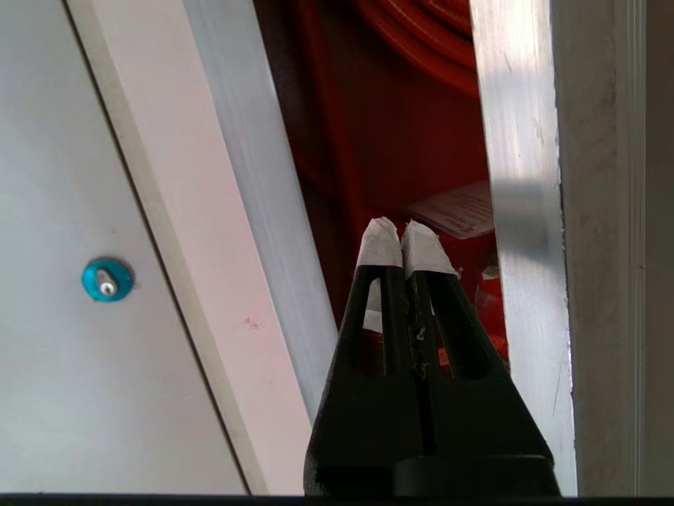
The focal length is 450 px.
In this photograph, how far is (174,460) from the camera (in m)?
0.566

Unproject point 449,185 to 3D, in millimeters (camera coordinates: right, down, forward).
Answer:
(125, -75, 492)

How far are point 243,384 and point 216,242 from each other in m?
0.167

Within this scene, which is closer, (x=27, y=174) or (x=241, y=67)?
(x=241, y=67)

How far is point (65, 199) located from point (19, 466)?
1.047 ft

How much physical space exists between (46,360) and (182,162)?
276 millimetres

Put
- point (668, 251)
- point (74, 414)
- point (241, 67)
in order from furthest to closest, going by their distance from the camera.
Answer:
point (74, 414), point (668, 251), point (241, 67)

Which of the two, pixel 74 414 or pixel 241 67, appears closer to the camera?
pixel 241 67

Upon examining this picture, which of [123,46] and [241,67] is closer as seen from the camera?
[241,67]

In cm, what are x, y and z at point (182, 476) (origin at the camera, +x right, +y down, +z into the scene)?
(-19.5, 28.2, 57.3)

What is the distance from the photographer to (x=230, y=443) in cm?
57.6

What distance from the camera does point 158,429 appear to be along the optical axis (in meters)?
0.553

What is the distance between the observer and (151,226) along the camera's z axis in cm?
50.3

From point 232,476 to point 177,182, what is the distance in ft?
1.257

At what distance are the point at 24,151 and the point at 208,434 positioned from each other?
0.378 meters

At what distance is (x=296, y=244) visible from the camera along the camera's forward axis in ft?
0.981

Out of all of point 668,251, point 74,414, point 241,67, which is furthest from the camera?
point 74,414

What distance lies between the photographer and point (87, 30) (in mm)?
446

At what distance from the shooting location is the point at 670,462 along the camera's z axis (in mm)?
446

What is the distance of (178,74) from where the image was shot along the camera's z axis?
439 millimetres

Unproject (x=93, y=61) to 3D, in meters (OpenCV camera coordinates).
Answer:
(-0.241, -0.190, 0.455)

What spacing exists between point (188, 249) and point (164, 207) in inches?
2.07

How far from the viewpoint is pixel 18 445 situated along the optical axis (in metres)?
0.528
